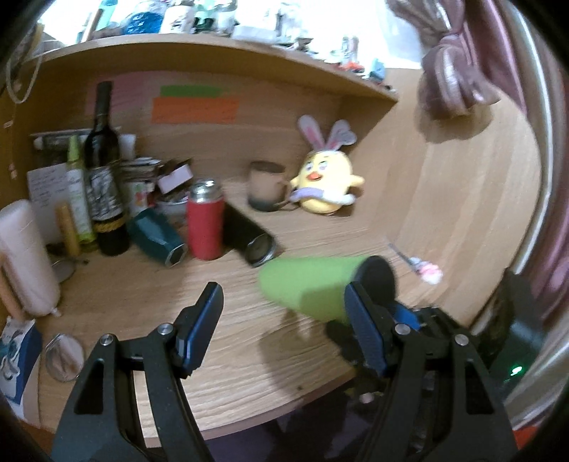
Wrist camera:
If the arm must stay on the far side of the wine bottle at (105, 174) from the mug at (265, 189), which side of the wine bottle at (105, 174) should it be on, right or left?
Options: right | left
left
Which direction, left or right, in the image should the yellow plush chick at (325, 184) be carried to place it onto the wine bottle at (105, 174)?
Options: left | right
left
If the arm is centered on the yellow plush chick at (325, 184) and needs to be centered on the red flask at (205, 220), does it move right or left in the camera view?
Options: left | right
left
